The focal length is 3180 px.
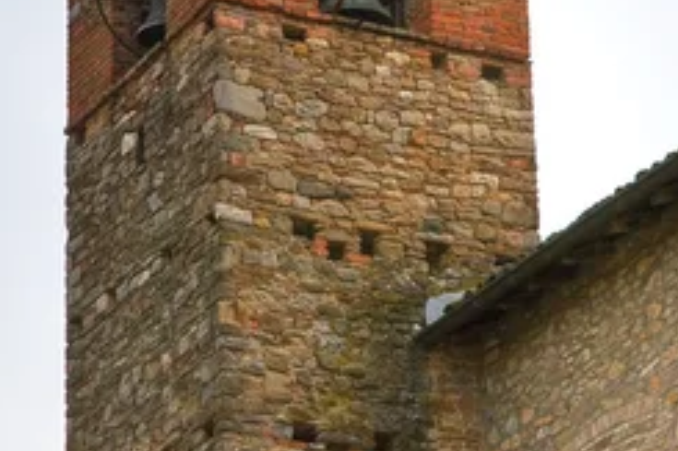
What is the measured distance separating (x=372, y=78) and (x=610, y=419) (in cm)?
319

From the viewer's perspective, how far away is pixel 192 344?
59.6ft

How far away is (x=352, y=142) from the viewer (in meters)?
18.8

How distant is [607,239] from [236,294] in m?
2.31

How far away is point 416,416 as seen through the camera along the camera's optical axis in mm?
18225

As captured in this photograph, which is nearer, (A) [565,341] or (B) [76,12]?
(A) [565,341]

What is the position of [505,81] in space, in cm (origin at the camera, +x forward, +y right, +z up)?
(1964, 102, 89)

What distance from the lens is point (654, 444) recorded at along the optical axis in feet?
53.9

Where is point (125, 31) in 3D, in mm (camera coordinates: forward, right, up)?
(20400, -1365, 1241)

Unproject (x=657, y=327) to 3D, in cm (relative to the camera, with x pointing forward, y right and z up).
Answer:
(1664, 166, -53)

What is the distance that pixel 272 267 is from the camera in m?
18.2

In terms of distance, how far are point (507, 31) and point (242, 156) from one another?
2274mm

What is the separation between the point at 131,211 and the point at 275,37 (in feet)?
4.66

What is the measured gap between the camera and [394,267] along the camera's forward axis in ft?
61.1

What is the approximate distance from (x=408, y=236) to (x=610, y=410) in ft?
7.59

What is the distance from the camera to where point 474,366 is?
18395mm

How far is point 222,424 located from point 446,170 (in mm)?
2392

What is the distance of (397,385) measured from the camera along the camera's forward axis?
18287 mm

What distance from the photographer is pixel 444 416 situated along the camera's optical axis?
18.3 meters
